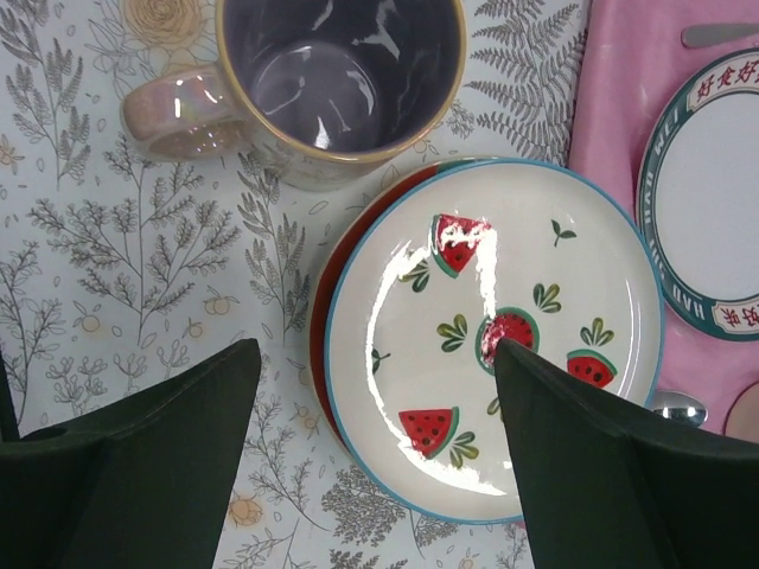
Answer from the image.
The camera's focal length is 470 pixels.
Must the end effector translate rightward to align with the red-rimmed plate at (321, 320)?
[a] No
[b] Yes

[a]

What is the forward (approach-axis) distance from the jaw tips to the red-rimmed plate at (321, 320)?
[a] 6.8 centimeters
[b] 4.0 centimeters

[a]

